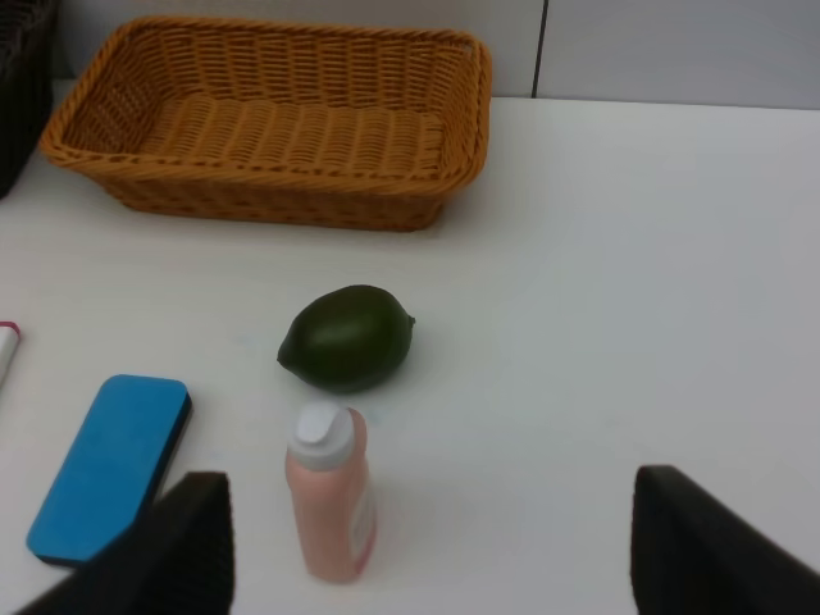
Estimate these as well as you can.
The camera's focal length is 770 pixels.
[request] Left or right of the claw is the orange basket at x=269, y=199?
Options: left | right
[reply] left
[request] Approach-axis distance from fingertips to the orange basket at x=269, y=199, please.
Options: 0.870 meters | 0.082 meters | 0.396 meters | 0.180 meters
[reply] 0.396 meters
